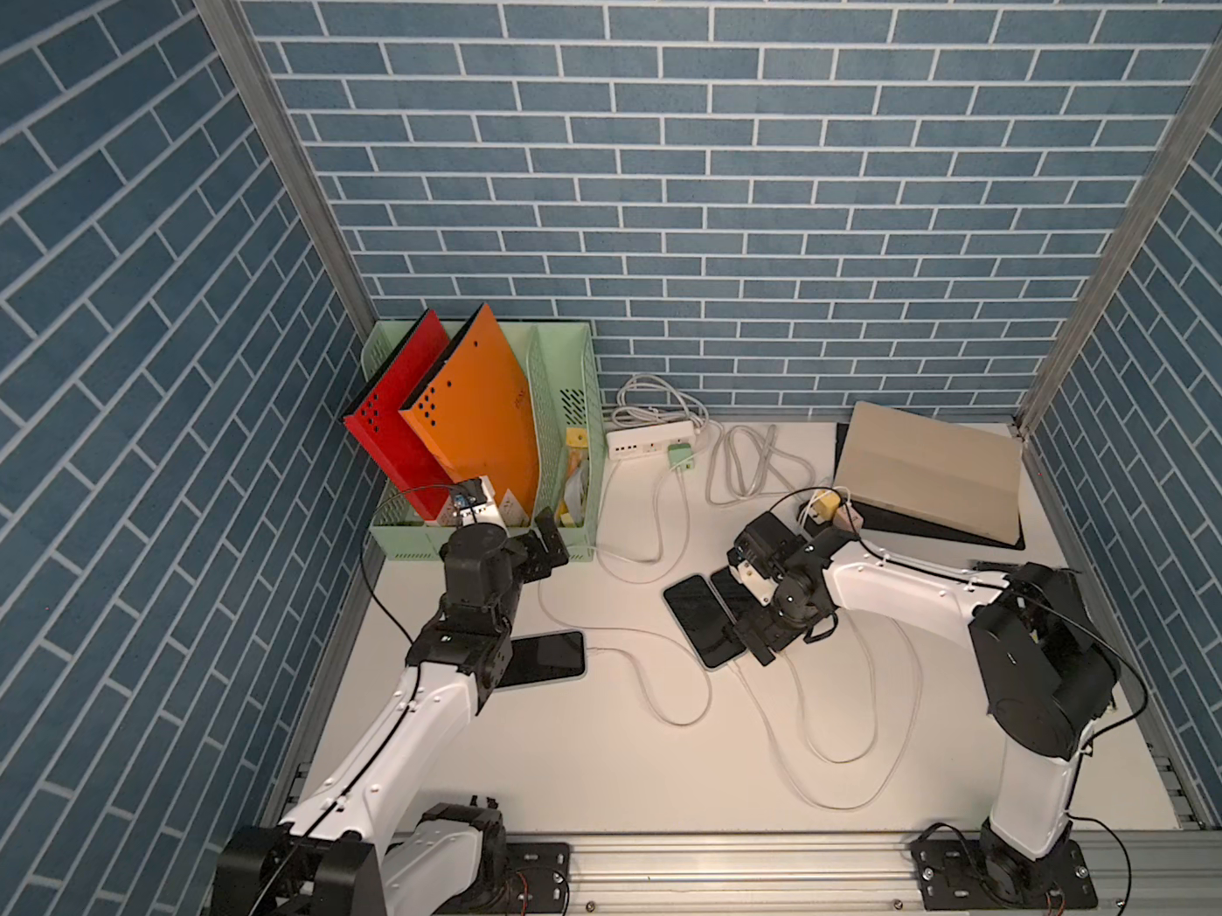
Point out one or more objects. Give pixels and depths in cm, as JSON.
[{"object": "green file organizer", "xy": [383, 342], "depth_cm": 100.2}, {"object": "red folder", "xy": [378, 418], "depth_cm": 84.0}]
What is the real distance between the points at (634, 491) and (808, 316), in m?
0.425
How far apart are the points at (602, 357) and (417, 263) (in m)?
0.332
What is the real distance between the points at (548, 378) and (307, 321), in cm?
35.2
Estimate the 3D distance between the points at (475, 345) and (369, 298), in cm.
27.8
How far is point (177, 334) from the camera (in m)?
0.691
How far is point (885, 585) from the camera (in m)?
0.604
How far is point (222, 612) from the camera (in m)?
0.762
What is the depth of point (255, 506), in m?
0.819
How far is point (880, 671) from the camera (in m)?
0.920
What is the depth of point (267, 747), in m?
0.848
